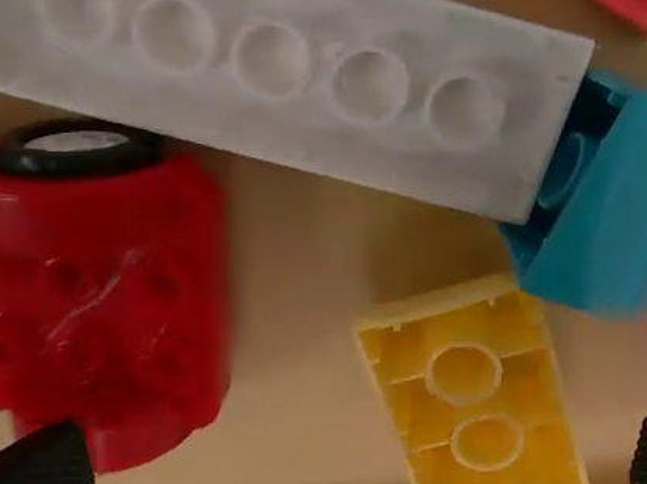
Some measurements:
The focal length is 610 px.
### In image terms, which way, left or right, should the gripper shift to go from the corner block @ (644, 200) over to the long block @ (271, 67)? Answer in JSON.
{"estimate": "left"}

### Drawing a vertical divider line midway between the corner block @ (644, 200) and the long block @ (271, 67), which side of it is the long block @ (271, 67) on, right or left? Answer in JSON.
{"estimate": "left"}

